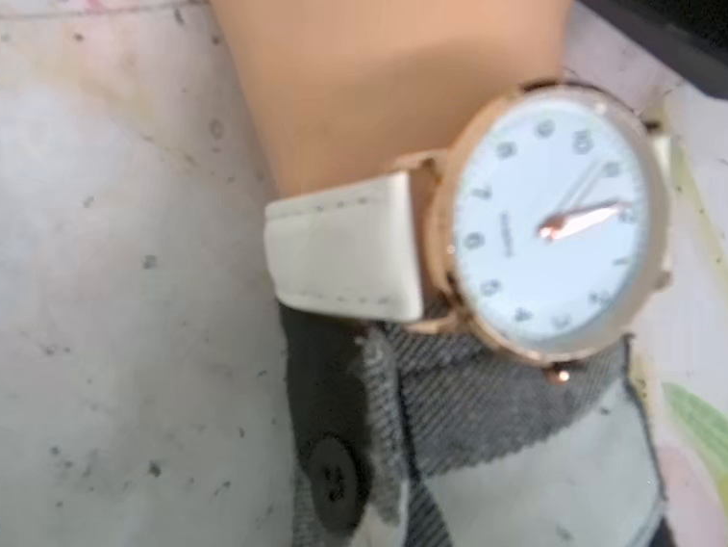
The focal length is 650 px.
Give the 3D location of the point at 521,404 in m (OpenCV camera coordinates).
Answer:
(0.021, 0.017, 0.088)

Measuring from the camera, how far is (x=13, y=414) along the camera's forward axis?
0.337 ft

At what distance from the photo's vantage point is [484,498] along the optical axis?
8.8cm

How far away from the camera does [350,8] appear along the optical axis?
3.80 inches

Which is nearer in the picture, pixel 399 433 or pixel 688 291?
pixel 399 433

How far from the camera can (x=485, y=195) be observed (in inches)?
3.17

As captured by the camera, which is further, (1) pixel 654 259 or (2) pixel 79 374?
(2) pixel 79 374

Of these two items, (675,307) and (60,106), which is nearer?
(60,106)

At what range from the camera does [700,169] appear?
0.691 feet

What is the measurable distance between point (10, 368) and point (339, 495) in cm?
5.9

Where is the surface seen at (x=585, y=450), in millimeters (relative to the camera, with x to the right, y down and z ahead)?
(30, 23, 90)

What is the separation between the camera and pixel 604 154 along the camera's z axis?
0.277ft

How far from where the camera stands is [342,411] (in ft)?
0.30

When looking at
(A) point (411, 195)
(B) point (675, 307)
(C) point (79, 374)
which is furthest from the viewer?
(B) point (675, 307)

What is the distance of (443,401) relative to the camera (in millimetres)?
87

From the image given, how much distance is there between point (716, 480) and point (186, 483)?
0.17m

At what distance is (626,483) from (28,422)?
0.09 m

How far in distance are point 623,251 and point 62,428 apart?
9.2 centimetres

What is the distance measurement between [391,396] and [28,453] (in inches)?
2.51

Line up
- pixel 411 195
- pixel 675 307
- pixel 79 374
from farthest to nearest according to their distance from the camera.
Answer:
pixel 675 307 → pixel 79 374 → pixel 411 195

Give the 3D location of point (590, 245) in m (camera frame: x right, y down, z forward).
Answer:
(0.028, -0.003, 0.085)

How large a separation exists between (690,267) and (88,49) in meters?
0.18

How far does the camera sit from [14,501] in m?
0.10
